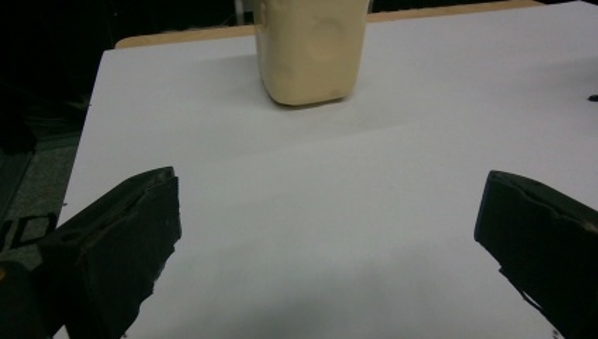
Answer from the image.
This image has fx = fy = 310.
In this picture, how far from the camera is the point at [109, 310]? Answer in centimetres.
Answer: 6.1
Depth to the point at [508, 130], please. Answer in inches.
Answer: 10.5
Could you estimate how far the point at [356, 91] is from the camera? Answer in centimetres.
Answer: 31.0
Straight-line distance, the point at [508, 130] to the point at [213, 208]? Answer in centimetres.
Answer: 25.6
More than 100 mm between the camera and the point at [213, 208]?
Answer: yes
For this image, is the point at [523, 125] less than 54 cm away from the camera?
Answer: yes
